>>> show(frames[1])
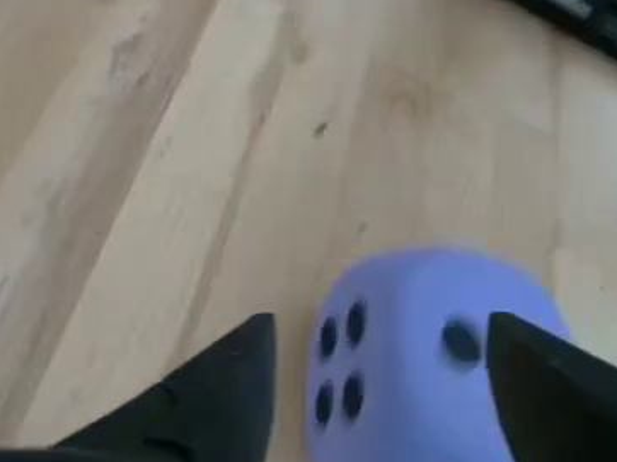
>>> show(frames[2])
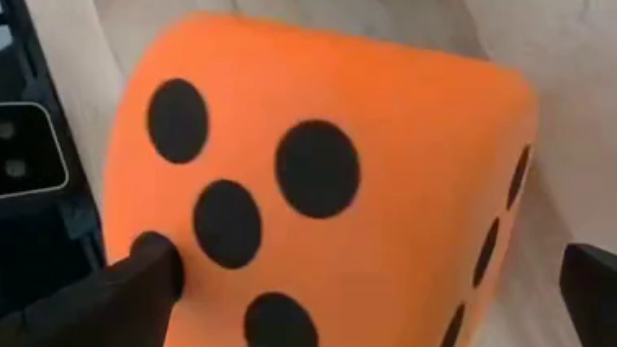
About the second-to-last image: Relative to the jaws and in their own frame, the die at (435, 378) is 2.2 cm right, 3.9 cm down and 4.2 cm forward.
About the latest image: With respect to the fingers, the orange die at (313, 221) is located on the left.
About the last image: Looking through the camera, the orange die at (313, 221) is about 9.2 cm away.
